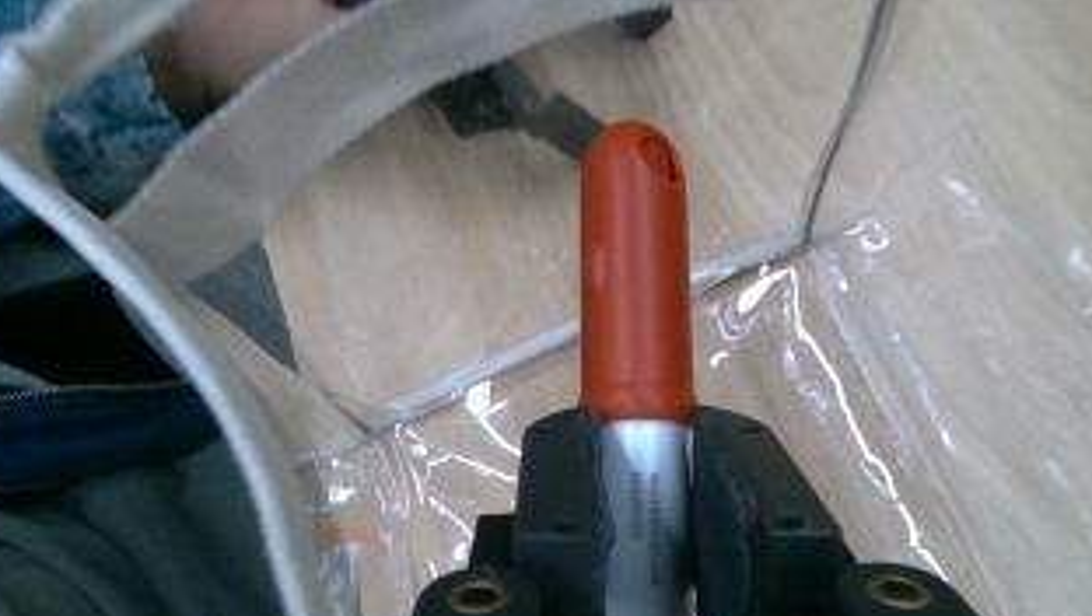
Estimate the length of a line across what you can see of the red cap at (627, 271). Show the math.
True span ≈ 1.8 cm
Edge pixels: (582, 271), (687, 271)
Apparent span = 687 − 582 = 105 px
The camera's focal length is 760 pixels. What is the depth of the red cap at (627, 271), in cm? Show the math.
Distance = focal length × true span / apparent span = 760 × 1.8 / 105 = 13.0 cm
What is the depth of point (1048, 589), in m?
0.267
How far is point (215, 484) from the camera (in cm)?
39.7
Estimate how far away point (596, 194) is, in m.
0.135
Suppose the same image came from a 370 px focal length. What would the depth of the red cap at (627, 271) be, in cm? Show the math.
Distance = focal length × true span / apparent span = 370 × 1.8 / 105 = 6.3 cm
